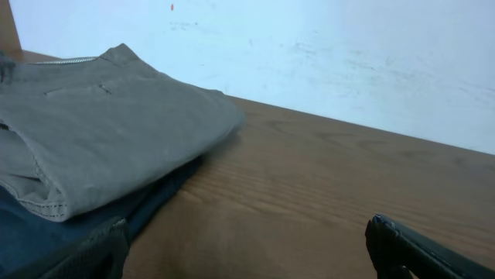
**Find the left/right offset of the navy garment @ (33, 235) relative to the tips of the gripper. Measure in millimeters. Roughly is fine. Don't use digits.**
left: one hundred forty-five millimetres

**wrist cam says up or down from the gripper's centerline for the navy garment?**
down

